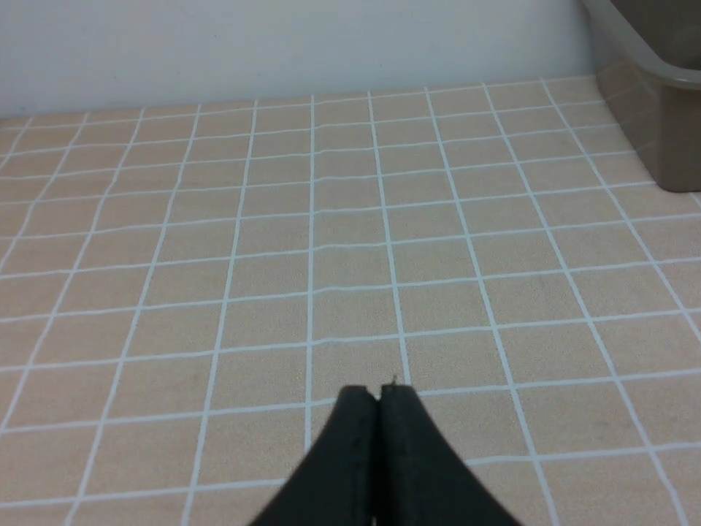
- Distance from camera to the point at [275, 358]: does it exceed 0.49 m?
- no
- Distance from camera to the point at [510, 72]: does it exceed 1 m?
- no
- Distance from camera to the point at [262, 467]: does it exceed 0.7 m?
- no
- Distance from camera to the point at [104, 278]: does it exceed 0.26 m?
- yes
- Distance from camera to the point at [101, 69]: does it exceed 0.96 m?
- no
